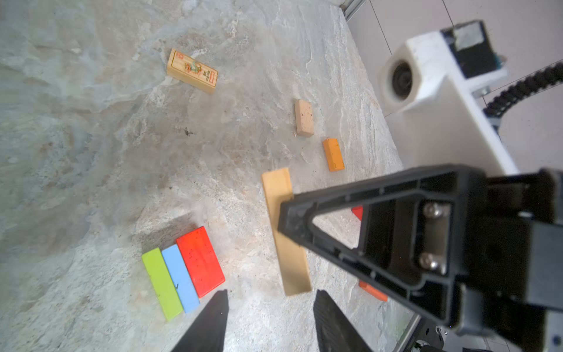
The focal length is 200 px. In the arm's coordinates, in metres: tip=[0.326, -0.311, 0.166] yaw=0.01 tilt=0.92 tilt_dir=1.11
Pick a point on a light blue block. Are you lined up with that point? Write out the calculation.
Light blue block: at (171, 253)
Going straight down, the gripper lands at: (204, 279)
Error right in the picture: about -0.034 m
Error up in the picture: about 0.023 m
Picture right, in the arm's axes = (cos(yaw), sin(yaw)) = (cos(0.01), sin(0.01)) = (1.000, 0.010)
Picture up, in the arm's axes = (-sin(yaw), cos(yaw)) = (-0.010, 1.000)
Move = error right * picture right + error up * picture up = -0.034 * (1.000, 0.010) + 0.023 * (-0.010, 1.000) = (-0.034, 0.023) m
New position = tip + move = (0.326, -0.311) + (-0.034, 0.023) = (0.292, -0.288) m
Distance to move = sqrt((-0.034)^2 + 0.023^2) = 0.041 m
Lined up (within 0.02 m)? 0.041 >= 0.02, so no
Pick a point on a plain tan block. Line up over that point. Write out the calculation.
Plain tan block: at (303, 111)
Going straight down, the gripper lands at: (204, 279)
Error right in the picture: about 0.150 m
Error up in the picture: about 0.251 m
Picture right, in the arm's axes = (cos(yaw), sin(yaw)) = (cos(0.01), sin(0.01)) = (1.000, 0.010)
Picture up, in the arm's axes = (-sin(yaw), cos(yaw)) = (-0.010, 1.000)
Move = error right * picture right + error up * picture up = 0.150 * (1.000, 0.010) + 0.251 * (-0.010, 1.000) = (0.147, 0.253) m
New position = tip + move = (0.326, -0.311) + (0.147, 0.253) = (0.473, -0.058) m
Distance to move = sqrt(0.147^2 + 0.253^2) = 0.293 m
Lined up before the move (within 0.02 m)? 0.293 >= 0.02, so no
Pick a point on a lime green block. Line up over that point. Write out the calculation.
Lime green block: at (153, 259)
Going straight down, the gripper lands at: (204, 279)
Error right in the picture: about -0.048 m
Error up in the picture: about 0.018 m
Picture right, in the arm's axes = (cos(yaw), sin(yaw)) = (cos(0.01), sin(0.01)) = (1.000, 0.010)
Picture up, in the arm's axes = (-sin(yaw), cos(yaw)) = (-0.010, 1.000)
Move = error right * picture right + error up * picture up = -0.048 * (1.000, 0.010) + 0.018 * (-0.010, 1.000) = (-0.048, 0.018) m
New position = tip + move = (0.326, -0.311) + (-0.048, 0.018) = (0.278, -0.293) m
Distance to move = sqrt((-0.048)^2 + 0.018^2) = 0.051 m
Lined up before the move (within 0.02 m)? 0.051 >= 0.02, so no
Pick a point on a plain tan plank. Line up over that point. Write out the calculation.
Plain tan plank: at (276, 181)
Going straight down, the gripper lands at: (204, 279)
Error right in the picture: about 0.000 m
Error up in the picture: about 0.055 m
Picture right, in the arm's axes = (cos(yaw), sin(yaw)) = (cos(0.01), sin(0.01)) = (1.000, 0.010)
Picture up, in the arm's axes = (-sin(yaw), cos(yaw)) = (-0.010, 1.000)
Move = error right * picture right + error up * picture up = 0.000 * (1.000, 0.010) + 0.055 * (-0.010, 1.000) = (-0.001, 0.055) m
New position = tip + move = (0.326, -0.311) + (-0.001, 0.055) = (0.325, -0.256) m
Distance to move = sqrt((-0.001)^2 + 0.055^2) = 0.055 m
Lined up before the move (within 0.02 m)? 0.055 >= 0.02, so no
